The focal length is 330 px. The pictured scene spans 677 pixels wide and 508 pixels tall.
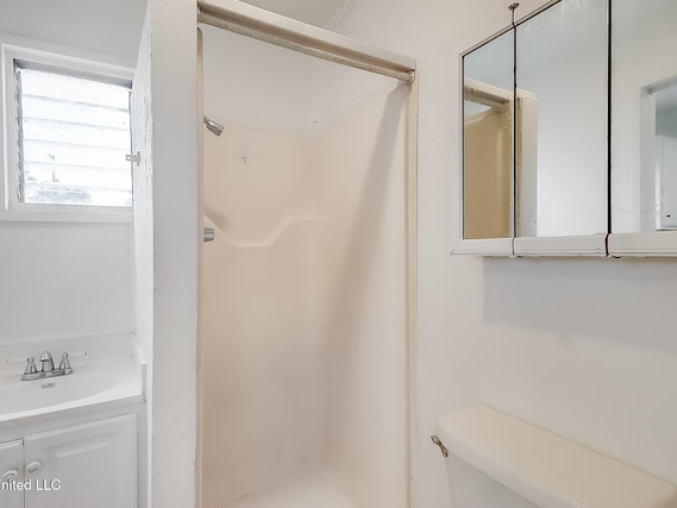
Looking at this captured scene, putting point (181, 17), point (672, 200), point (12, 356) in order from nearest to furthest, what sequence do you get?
point (672, 200), point (181, 17), point (12, 356)

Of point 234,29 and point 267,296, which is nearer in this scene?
point 234,29

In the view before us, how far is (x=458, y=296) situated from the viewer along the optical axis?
1057 millimetres

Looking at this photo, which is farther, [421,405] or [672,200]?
[421,405]

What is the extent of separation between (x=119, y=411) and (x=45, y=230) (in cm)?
90

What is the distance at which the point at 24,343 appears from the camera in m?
1.46

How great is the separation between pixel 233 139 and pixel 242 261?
24.6 inches

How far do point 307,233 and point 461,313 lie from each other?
105 centimetres

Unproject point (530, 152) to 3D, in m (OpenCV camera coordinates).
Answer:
(0.48, -0.25, 0.84)

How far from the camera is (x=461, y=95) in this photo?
0.96 m

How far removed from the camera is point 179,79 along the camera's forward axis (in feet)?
2.81

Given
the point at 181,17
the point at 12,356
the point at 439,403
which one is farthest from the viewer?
the point at 12,356

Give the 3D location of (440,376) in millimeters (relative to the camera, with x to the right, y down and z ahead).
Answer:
(343, 411, 1125)

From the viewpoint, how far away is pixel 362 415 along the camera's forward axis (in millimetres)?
1518

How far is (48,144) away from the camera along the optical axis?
153 cm

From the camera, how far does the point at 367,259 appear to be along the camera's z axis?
1.50 m

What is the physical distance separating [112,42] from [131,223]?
0.86 metres

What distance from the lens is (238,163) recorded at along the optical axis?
1.73 meters

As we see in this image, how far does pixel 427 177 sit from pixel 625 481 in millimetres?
908

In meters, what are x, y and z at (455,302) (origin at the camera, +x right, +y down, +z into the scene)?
(0.37, 0.16, 1.07)

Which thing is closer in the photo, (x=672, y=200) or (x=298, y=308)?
(x=672, y=200)

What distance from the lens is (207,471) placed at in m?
1.60

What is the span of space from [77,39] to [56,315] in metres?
1.26
